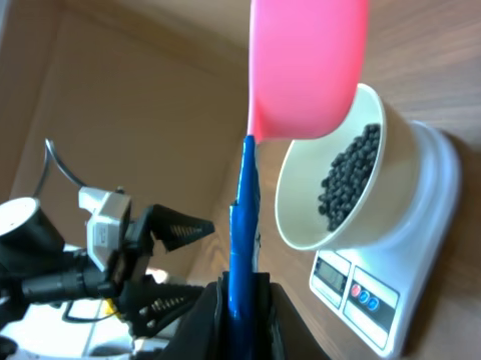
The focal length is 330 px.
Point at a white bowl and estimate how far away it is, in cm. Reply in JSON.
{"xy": [373, 218], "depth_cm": 25.8}
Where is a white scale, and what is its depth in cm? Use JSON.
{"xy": [371, 283], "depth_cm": 31.5}
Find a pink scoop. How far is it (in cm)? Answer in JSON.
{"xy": [306, 31], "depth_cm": 10.7}
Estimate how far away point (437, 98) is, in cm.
34.1
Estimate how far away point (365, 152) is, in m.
0.335
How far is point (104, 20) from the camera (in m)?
0.914
